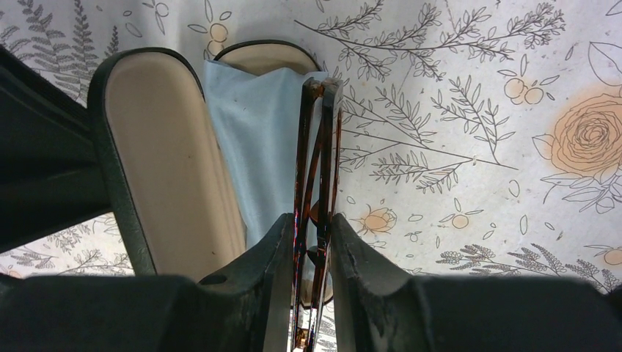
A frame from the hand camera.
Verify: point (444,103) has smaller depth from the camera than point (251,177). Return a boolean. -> True
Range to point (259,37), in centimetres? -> ~16.1 cm.
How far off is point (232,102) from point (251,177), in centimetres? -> ~4.4 cm.
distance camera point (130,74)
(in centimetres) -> ~10.9 cm.
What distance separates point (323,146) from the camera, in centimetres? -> ~12.8 cm.
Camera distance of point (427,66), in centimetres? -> ~15.5 cm.
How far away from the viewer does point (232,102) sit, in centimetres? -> ~16.7 cm.
